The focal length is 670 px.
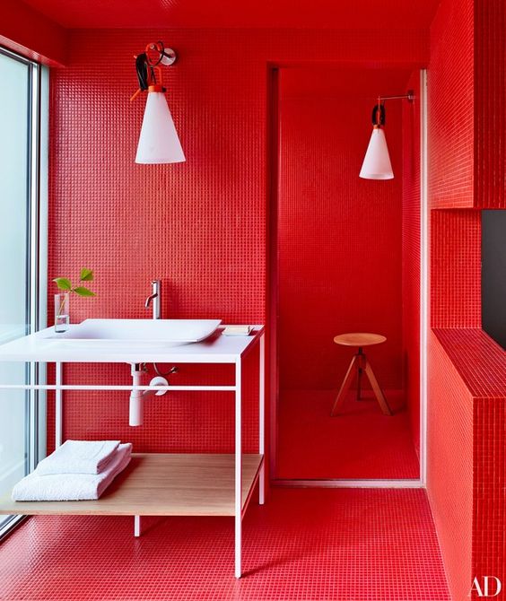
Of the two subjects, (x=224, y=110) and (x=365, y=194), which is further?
(x=365, y=194)

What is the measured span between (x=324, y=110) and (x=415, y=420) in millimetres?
2622

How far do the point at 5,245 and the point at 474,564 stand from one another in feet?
8.16

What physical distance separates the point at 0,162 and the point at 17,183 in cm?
21

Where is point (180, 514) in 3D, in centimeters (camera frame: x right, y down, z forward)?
(-29, 87, 272)

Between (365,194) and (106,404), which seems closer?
(106,404)

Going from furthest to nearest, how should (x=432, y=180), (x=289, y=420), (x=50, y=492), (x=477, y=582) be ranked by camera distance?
(x=289, y=420) → (x=432, y=180) → (x=50, y=492) → (x=477, y=582)

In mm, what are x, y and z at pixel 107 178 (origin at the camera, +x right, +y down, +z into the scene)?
(-789, -658, 3607)

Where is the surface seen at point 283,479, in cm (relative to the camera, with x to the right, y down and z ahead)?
(18, 102, 378)

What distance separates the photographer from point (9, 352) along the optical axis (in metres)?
2.66

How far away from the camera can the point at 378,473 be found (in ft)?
12.7

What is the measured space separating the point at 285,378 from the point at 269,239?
208 cm

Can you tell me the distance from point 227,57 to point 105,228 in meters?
1.12

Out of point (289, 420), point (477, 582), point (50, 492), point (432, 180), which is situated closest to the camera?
point (477, 582)

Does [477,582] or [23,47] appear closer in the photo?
[477,582]

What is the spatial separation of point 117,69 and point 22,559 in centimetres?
247

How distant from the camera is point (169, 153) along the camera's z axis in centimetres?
307

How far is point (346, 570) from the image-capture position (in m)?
2.81

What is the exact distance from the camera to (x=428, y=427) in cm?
348

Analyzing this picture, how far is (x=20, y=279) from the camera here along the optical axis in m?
3.41

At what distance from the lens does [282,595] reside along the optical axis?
2.62 meters

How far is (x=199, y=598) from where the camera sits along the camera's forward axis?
261cm

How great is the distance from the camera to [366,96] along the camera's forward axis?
5.34 m
